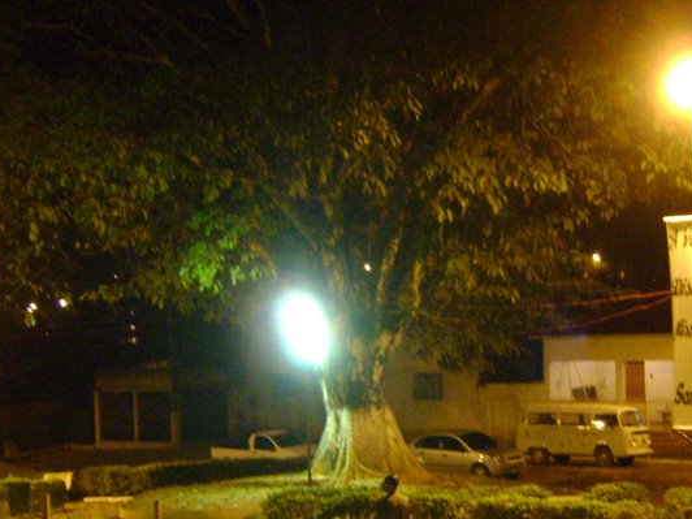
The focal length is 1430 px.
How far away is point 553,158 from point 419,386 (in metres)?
25.5

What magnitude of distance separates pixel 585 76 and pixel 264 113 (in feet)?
19.6

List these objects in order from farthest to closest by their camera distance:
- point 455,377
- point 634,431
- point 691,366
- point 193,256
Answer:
point 455,377, point 634,431, point 193,256, point 691,366

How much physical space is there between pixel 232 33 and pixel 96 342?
108 feet

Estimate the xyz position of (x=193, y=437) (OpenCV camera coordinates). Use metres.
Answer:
(-5.97, 6.98, 56.26)

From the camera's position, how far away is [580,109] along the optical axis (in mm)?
26947

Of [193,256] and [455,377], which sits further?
[455,377]

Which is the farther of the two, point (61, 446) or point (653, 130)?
point (61, 446)

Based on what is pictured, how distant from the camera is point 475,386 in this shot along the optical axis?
50460mm

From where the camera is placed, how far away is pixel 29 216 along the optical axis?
89.8 feet

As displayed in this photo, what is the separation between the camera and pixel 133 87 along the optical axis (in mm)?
25028

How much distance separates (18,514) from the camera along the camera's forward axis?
32264 mm

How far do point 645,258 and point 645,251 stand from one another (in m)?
0.60

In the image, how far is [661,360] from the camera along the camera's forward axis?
47346mm

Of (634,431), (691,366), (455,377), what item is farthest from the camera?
(455,377)

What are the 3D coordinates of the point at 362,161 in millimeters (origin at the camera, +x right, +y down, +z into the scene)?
(294, -1717, 25489)

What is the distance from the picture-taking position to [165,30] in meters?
27.2

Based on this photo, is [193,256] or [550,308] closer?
[193,256]

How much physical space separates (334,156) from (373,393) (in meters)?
7.07

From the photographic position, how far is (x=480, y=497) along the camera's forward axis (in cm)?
2251

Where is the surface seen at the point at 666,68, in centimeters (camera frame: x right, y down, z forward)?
(577, -345, 2571)

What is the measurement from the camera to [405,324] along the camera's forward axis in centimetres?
3135

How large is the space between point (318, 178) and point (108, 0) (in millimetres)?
4861
